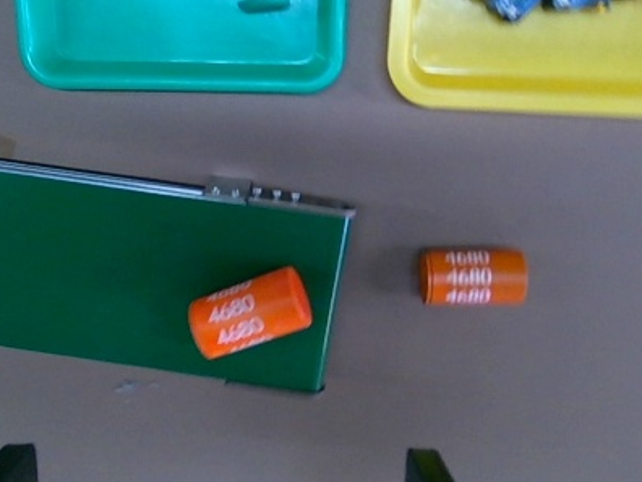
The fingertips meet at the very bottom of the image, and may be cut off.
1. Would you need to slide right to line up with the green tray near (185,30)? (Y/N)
N.
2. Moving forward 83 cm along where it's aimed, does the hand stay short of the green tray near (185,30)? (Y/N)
N.
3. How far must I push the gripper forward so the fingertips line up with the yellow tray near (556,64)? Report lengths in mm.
341 mm.
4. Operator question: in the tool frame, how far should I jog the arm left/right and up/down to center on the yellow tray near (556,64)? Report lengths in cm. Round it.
Right by 24 cm / up by 16 cm.
